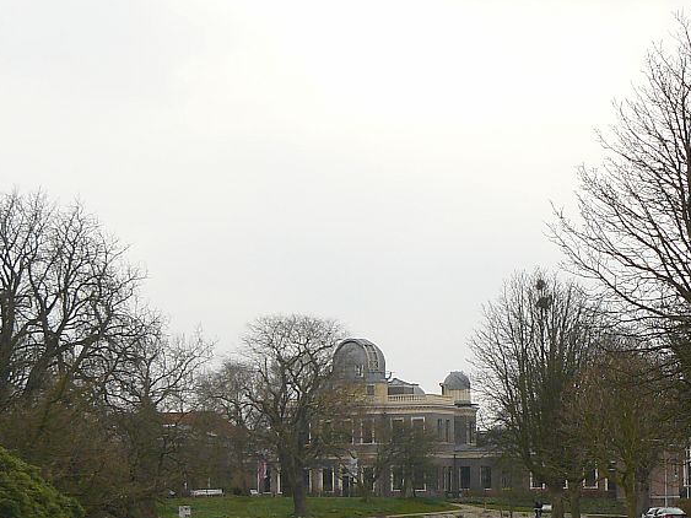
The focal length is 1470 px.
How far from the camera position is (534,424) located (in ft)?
223

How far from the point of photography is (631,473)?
54.1 metres

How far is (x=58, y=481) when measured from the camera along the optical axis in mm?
58541

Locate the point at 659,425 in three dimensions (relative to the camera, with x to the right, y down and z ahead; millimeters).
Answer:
(7854, 4144, 36156)

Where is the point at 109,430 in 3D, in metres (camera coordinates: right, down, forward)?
(-10.54, 7.70, 66.49)

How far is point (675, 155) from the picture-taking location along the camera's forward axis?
32.9 m

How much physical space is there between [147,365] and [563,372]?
2041cm

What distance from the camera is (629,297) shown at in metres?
33.6

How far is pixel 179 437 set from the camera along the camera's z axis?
7760cm

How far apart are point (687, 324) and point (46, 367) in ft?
132

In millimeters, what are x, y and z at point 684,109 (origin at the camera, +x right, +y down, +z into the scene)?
(7568, -3335, 32731)

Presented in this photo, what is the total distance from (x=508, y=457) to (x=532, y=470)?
348cm

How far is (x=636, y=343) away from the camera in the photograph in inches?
1363

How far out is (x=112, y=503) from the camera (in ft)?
211

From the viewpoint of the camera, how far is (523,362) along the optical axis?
2764 inches
